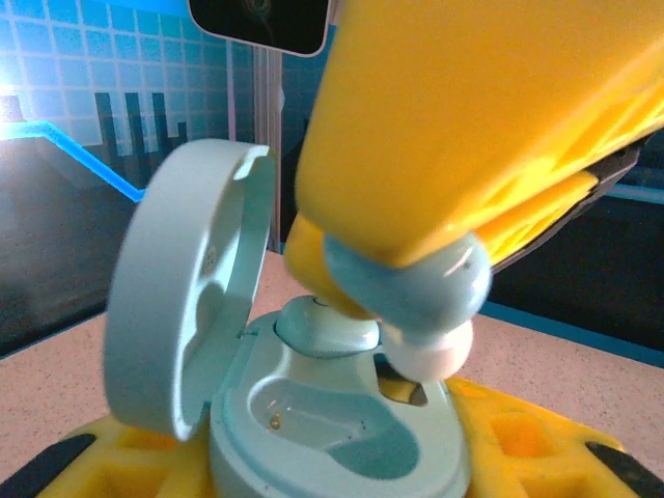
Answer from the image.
Depth reading at the charging case at (342, 441)? A rough figure will do. 2 inches
The held earbud at (440, 281) or the surface at (607, 243): which one is nearer the camera? the held earbud at (440, 281)
I want to know how far the surface at (607, 332) is from the camera. A rough figure will do. 24 inches
depth of the surface at (564, 249) relative to the surface at (351, 380), how much more
A rough figure will do. 21 inches
Could you estimate how far the surface at (156, 147) is from the camera? A rough figure will do. 24 inches
checking depth order, the surface at (294, 175) or the surface at (589, 233) nearer the camera? the surface at (589, 233)
